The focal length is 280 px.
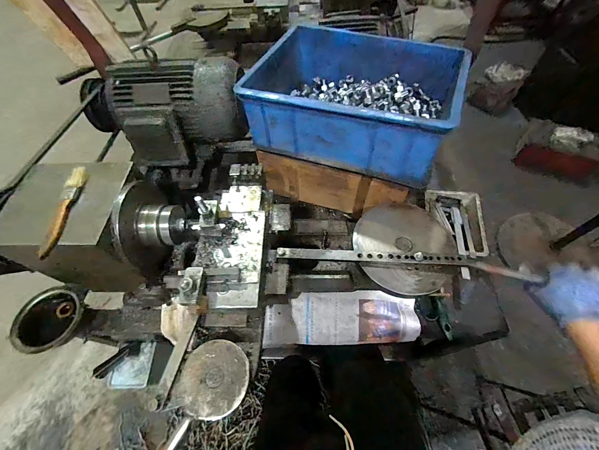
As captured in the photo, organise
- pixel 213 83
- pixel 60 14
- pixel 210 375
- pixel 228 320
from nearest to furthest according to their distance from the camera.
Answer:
pixel 210 375
pixel 228 320
pixel 213 83
pixel 60 14

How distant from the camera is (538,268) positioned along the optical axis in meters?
1.306

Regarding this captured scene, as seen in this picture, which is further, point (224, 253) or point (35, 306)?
point (35, 306)

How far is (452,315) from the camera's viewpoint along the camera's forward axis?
0.593 meters

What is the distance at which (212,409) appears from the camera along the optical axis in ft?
1.241

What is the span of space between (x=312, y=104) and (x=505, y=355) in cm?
140.4

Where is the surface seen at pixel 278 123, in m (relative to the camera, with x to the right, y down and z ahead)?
(-0.043, -0.205, 0.560)

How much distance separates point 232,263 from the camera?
459mm

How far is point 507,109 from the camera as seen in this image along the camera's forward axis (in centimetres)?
188.4

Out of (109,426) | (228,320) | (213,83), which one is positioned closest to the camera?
(228,320)

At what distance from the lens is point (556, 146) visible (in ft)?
5.347

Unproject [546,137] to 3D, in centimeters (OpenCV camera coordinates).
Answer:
(149.0, -52.5, 166.8)

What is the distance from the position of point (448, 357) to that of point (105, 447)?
56.77 inches

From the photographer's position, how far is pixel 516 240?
1366 mm

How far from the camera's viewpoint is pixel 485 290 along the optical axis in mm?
611

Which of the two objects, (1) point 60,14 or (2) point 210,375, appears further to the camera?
(1) point 60,14

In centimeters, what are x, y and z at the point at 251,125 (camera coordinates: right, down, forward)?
(-10.2, -21.1, 58.8)

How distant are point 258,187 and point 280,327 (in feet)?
0.991

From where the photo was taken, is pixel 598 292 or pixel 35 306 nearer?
pixel 598 292

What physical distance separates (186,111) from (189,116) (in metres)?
0.011

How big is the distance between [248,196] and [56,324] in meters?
0.488

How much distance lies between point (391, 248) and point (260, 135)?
36.1 cm

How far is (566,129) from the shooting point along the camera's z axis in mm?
1557
